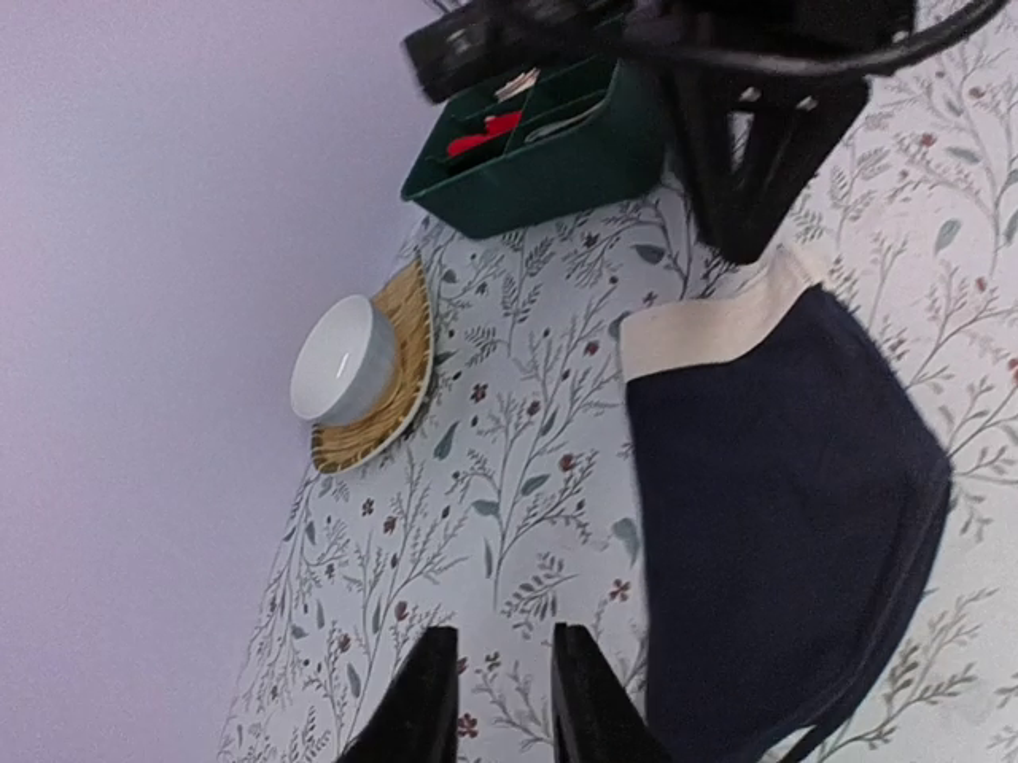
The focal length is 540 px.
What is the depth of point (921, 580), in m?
0.163
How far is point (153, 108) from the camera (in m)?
0.419
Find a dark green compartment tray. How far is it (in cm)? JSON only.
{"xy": [511, 183], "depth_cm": 40.3}
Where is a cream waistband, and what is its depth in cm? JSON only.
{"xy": [705, 333], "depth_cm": 29.0}
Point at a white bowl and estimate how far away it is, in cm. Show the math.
Position in the image: (344, 369)
Edges: (318, 421), (375, 309)
Apparent size = sqrt((375 - 318)^2 + (421 - 309)^2) = 126 px
True size ≈ 10.2 cm
Distance = focal length * true size / apparent size = 540 * 10.2 / 126 = 43.7 cm
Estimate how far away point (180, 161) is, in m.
0.445
